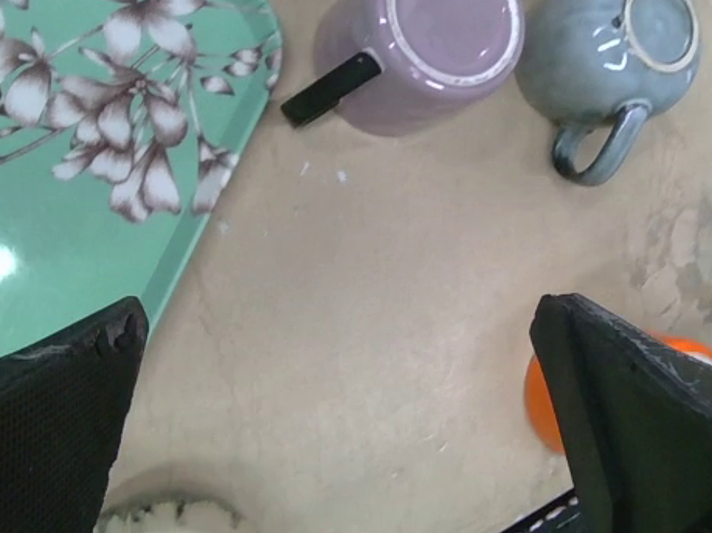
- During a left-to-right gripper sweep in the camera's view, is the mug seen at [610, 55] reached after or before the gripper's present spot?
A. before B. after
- B
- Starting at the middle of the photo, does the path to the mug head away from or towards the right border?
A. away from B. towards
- B
